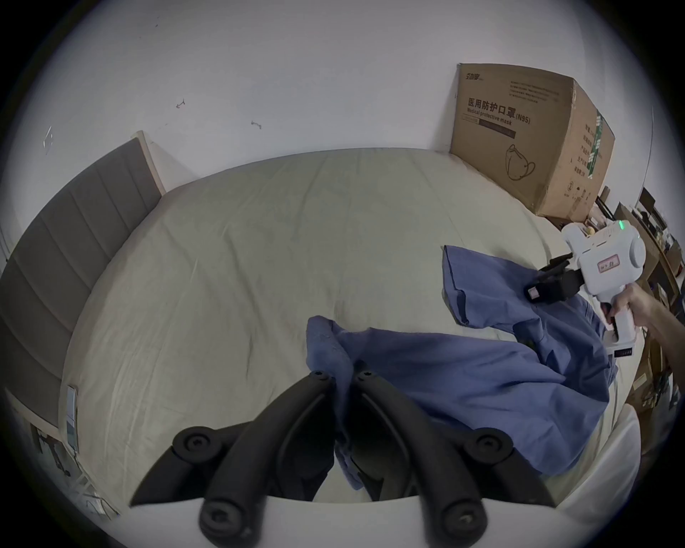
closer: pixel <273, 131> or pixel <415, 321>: Pixel <415, 321>
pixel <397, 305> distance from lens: 253 millimetres
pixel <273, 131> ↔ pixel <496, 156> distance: 921 millimetres
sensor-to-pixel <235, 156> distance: 745 millimetres
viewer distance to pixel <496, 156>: 547 millimetres
